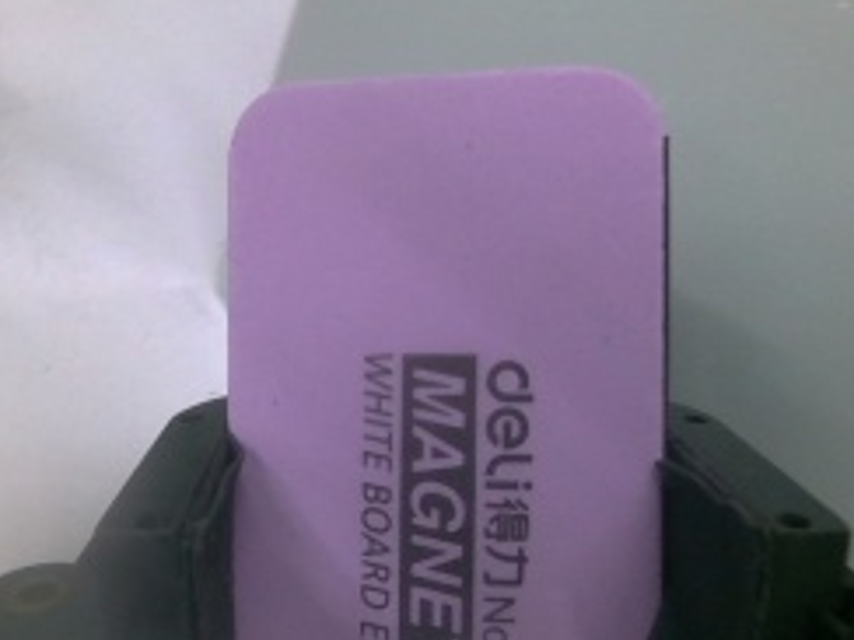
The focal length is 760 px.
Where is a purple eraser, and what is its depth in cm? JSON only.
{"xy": [446, 201], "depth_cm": 7.8}
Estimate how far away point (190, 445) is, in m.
0.08
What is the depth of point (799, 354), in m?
0.12
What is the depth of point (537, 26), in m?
0.15
